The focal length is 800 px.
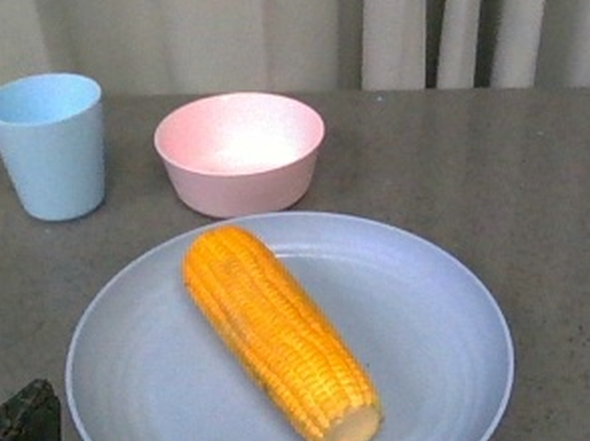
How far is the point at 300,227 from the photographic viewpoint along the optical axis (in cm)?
49.9

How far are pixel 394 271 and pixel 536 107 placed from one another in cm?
29.2

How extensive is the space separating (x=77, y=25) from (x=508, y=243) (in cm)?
43.6

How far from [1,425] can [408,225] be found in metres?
0.466

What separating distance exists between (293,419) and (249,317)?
0.057 metres

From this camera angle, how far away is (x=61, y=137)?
51.8 centimetres

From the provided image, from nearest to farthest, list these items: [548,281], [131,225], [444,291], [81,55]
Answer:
1. [444,291]
2. [548,281]
3. [131,225]
4. [81,55]

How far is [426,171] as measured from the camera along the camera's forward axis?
0.599m

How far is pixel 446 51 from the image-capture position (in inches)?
27.79

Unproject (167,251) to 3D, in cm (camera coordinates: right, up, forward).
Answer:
(-7.5, -1.8, 47.4)

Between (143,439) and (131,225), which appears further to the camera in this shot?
(131,225)

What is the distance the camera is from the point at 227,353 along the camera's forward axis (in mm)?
433

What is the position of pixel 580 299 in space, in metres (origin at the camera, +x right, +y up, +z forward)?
(0.171, -0.047, 0.471)

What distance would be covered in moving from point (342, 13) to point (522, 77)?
173 mm

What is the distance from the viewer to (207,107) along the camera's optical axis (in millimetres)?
611

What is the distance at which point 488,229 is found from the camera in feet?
1.750

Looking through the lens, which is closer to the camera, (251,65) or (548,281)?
(548,281)

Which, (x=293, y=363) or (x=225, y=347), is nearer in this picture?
(x=293, y=363)

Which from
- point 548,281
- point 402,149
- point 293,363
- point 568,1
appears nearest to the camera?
point 293,363

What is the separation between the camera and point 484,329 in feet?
1.369

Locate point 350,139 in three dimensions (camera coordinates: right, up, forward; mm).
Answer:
(45, 65, 643)

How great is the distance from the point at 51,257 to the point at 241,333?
185 mm

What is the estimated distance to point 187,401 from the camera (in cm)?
40.5
